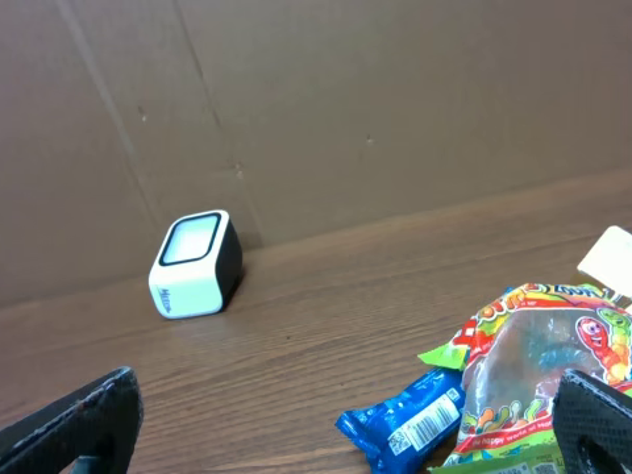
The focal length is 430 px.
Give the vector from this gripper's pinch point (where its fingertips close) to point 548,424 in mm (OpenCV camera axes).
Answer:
(110, 59, 110)

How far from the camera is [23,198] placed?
667mm

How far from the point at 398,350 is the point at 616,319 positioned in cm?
17.9

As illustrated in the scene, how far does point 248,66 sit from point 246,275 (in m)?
0.276

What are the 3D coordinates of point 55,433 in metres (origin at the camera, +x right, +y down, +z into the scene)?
(-0.042, 0.032, 0.071)

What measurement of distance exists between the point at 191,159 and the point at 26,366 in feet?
1.077

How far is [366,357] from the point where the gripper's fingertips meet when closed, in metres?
0.289

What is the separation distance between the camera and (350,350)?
1.273 ft

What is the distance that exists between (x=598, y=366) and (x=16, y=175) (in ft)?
2.458

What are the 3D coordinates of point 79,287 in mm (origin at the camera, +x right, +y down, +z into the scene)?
(-387, 83, 727)

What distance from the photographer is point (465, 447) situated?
219 millimetres

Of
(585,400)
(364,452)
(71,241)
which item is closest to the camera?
(585,400)

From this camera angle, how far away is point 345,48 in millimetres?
543

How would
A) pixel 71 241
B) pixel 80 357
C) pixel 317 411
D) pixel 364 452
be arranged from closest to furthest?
1. pixel 364 452
2. pixel 317 411
3. pixel 80 357
4. pixel 71 241

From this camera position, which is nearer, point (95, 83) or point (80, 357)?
point (80, 357)

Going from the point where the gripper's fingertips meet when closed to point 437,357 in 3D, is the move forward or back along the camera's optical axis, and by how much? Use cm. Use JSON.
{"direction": "forward", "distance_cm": 18.4}

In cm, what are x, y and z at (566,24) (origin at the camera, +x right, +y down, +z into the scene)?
(31.4, -26.6, 50.8)

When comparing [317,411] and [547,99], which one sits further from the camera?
[547,99]

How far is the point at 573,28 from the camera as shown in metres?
0.510

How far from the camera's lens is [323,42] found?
1.778 feet

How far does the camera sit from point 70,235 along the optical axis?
0.687m

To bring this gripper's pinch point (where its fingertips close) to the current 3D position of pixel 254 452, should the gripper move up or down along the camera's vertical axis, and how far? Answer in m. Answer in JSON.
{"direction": "down", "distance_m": 0.125}

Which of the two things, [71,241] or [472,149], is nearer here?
[472,149]

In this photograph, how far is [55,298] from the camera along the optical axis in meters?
0.717

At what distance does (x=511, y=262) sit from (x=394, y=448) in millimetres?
258

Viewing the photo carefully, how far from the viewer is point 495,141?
0.575 meters

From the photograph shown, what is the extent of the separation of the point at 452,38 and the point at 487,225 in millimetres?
241
